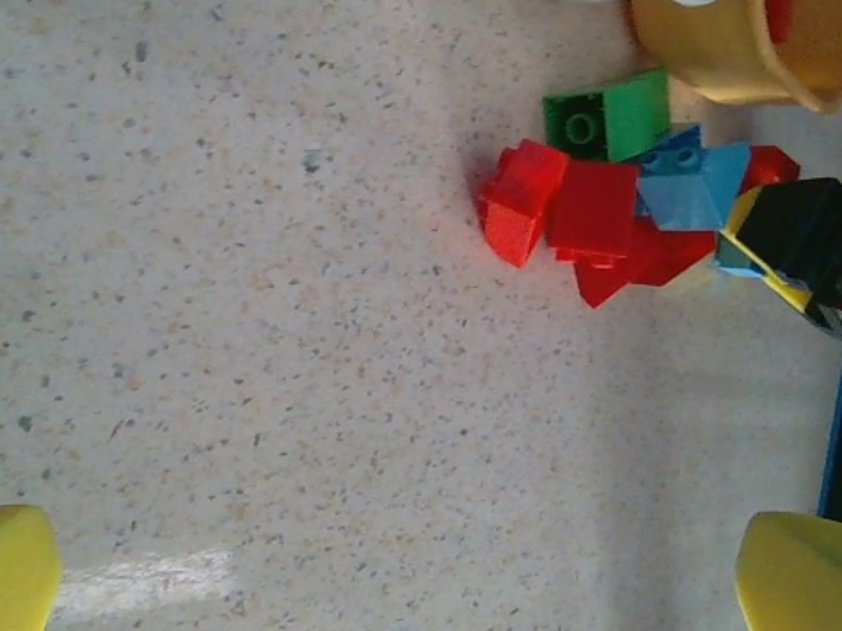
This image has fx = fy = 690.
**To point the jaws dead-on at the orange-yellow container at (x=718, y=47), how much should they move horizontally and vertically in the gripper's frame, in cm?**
14.7 cm to the right / 2.9 cm up.

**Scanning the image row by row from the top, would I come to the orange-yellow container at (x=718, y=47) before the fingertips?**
Yes.

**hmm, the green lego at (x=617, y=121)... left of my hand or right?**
Right.

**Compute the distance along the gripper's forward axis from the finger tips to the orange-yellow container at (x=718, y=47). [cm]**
26.7 cm.

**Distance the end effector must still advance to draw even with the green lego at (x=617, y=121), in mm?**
229 mm.

